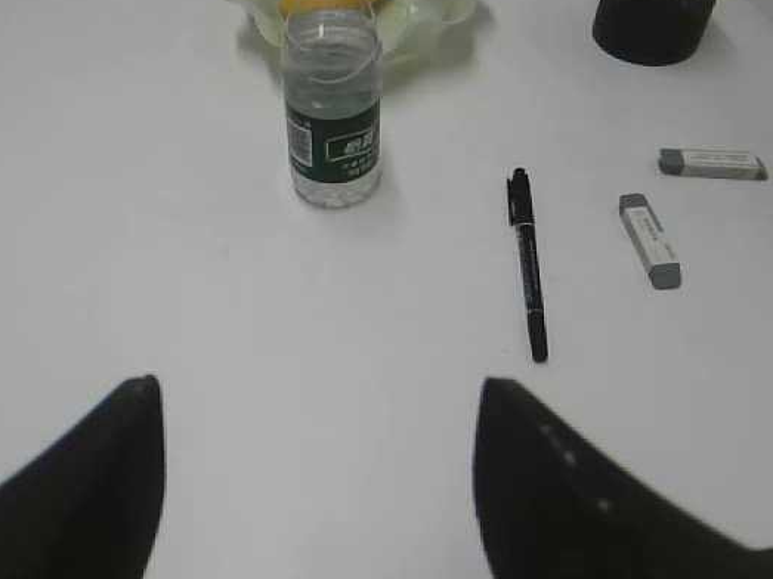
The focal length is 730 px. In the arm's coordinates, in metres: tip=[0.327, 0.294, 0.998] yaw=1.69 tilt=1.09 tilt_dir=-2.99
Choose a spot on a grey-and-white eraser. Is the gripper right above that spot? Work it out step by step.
Grey-and-white eraser: at (659, 260)
Spot straight below the gripper: below the picture
Error right in the picture ~ 0.191 m
Error up in the picture ~ 0.216 m
Picture right, in the arm's axes = (cos(yaw), sin(yaw)) = (cos(1.69), sin(1.69)) = (-0.119, 0.993)
Picture up, in the arm's axes = (-sin(yaw), cos(yaw)) = (-0.993, -0.119)
Move = error right * picture right + error up * picture up = 0.191 * (-0.119, 0.993) + 0.216 * (-0.993, -0.119) = (-0.237, 0.164) m
Target = tip + move = (0.327, 0.294) + (-0.237, 0.164) = (0.090, 0.458) m
Distance to move = sqrt((-0.237)**2 + 0.164**2) = 0.288 m
Lined up (within 0.02 m)? 0.288 >= 0.02, so no
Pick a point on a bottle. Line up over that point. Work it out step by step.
Bottle: at (331, 55)
Spot straight below the gripper: below the picture
Error right in the picture ~ 0.005 m
Error up in the picture ~ 0.283 m
Picture right, in the arm's axes = (cos(yaw), sin(yaw)) = (cos(1.69), sin(1.69)) = (-0.119, 0.993)
Picture up, in the arm's axes = (-sin(yaw), cos(yaw)) = (-0.993, -0.119)
Move = error right * picture right + error up * picture up = 0.005 * (-0.119, 0.993) + 0.283 * (-0.993, -0.119) = (-0.282, -0.029) m
Target = tip + move = (0.327, 0.294) + (-0.282, -0.029) = (0.045, 0.265) m
Distance to move = sqrt((-0.282)**2 + (-0.029)**2) = 0.283 m
Already lined up (within 0.02 m)? 0.283 >= 0.02, so no
